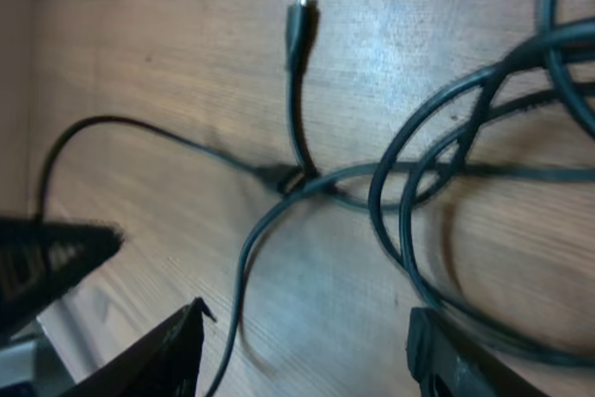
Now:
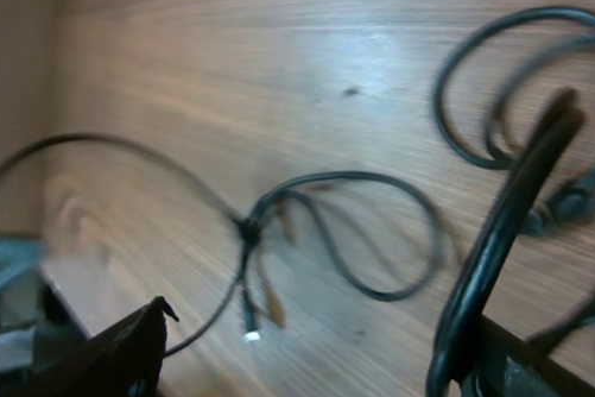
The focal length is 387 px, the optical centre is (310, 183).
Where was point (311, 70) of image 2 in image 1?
[441, 62]
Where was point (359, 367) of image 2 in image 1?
out of view
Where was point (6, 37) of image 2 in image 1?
out of view
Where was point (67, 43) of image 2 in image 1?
[47, 33]
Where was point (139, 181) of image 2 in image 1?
[143, 216]
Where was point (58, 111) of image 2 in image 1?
[40, 118]
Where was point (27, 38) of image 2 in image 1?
out of view
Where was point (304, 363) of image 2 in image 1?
out of view
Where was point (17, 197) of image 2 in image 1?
out of view
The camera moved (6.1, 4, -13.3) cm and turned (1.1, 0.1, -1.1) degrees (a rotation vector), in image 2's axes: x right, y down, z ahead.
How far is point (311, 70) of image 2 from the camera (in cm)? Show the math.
Same point in image 1: (441, 62)
Lens distortion: small
Corrected for the turn = (441, 62) rotated by (-1.1, -0.1, 1.1) degrees = (442, 73)
Shift in x = 442 − 311 = 131 px
Pixels from centre = 442 − 310 = 132 px
Depth = (focal length × move right − pixels from centre × move ahead) / shift = (387 × 6.1 − 132 × (-13.3)) / 131 = (2360.7 − (-1755.6)) / 131 = 4116.3 / 131 = 31.4 cm
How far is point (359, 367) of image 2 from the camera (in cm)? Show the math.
Same point in image 1: out of view, so can't triangulate
Estimated depth ≈ 29.0 cm
